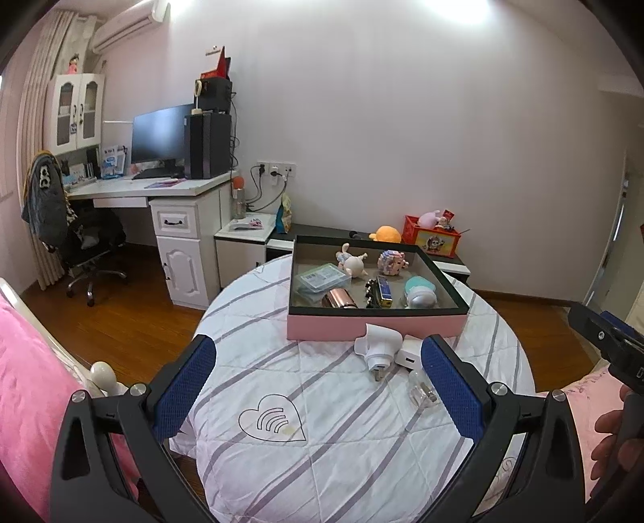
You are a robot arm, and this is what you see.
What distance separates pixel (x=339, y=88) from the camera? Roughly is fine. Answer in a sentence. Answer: Measured from the camera, pixel (x=339, y=88) is 47 inches away.
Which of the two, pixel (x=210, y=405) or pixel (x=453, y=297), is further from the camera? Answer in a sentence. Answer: Ranking pixel (x=210, y=405) and pixel (x=453, y=297) by depth, the farther comes out as pixel (x=453, y=297).
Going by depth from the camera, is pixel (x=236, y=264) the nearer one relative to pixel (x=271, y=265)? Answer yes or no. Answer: no
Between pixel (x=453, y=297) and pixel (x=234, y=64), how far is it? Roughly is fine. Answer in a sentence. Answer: A string stretched from pixel (x=234, y=64) to pixel (x=453, y=297) would measure 67 inches.
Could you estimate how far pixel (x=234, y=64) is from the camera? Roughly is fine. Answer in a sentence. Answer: The range from the camera to pixel (x=234, y=64) is 44 inches.
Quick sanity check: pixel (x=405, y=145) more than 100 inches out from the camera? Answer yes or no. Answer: no
